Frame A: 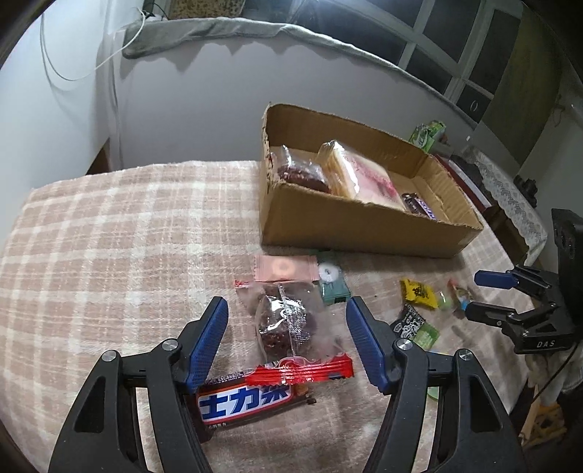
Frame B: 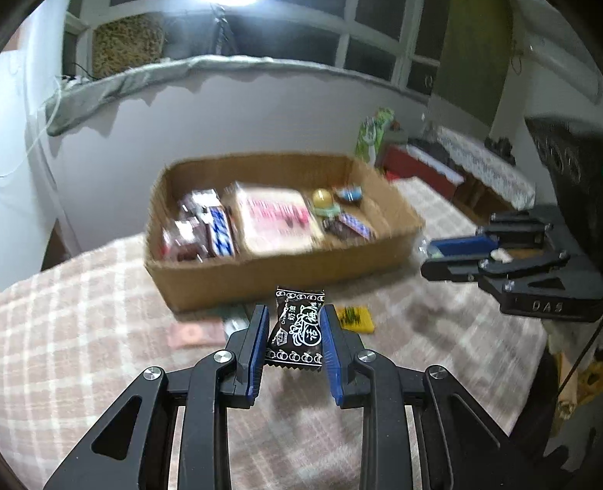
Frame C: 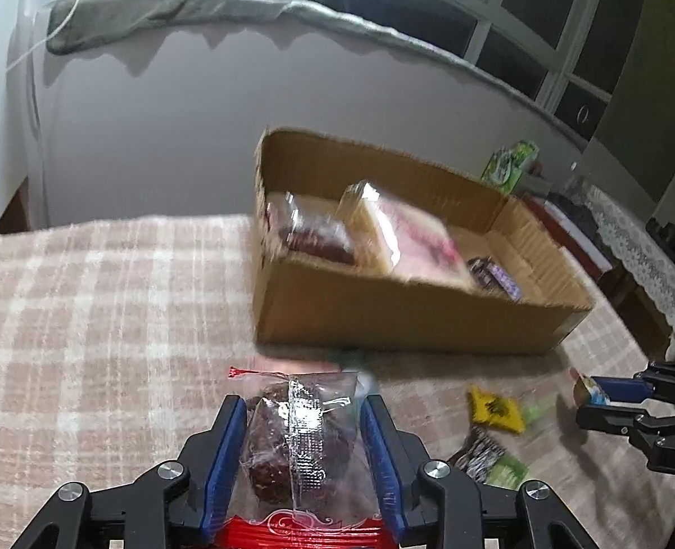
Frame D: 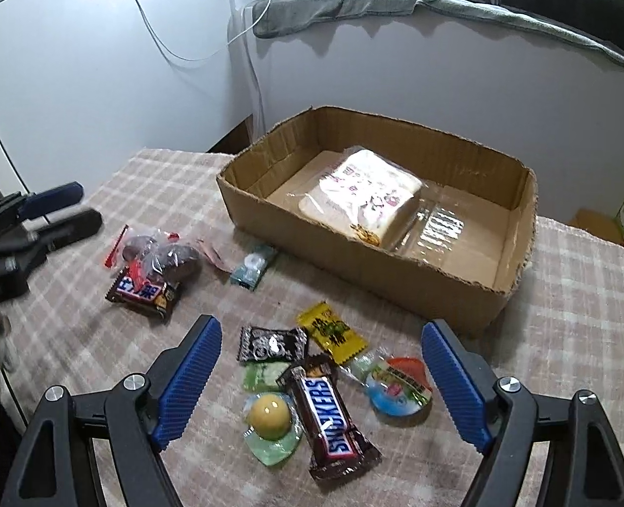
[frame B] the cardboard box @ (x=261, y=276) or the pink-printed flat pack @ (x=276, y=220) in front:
The cardboard box
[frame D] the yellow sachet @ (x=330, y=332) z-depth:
8 inches
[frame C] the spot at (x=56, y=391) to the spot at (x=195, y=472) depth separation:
2 inches
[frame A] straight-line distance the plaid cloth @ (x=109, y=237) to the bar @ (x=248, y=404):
7 inches
